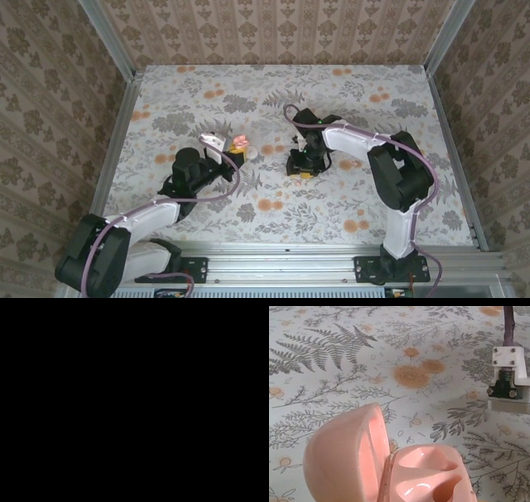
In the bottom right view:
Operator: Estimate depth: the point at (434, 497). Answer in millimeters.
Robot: 79 millimeters
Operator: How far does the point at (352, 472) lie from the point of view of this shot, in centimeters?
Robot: 6.2 centimeters
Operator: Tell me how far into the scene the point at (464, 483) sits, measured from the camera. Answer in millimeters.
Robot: 76 millimeters
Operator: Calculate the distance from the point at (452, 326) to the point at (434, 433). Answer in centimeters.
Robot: 25.3 centimeters
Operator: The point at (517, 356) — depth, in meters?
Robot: 0.230 meters
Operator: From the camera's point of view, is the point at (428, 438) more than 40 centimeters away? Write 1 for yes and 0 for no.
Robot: 0
